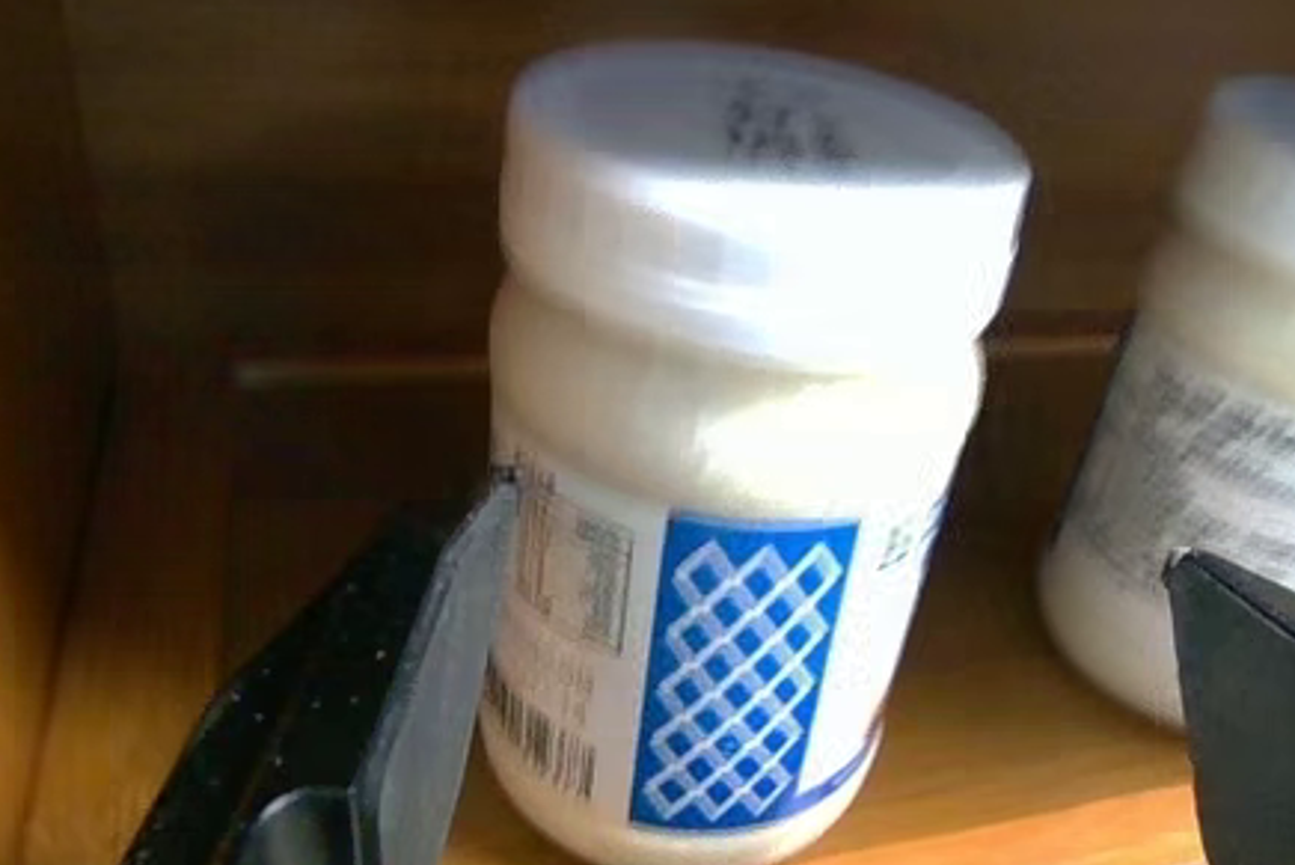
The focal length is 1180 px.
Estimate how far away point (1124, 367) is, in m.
0.193
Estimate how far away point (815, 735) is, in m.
0.152
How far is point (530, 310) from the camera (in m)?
0.132
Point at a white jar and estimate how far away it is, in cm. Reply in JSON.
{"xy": [735, 471], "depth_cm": 12.7}
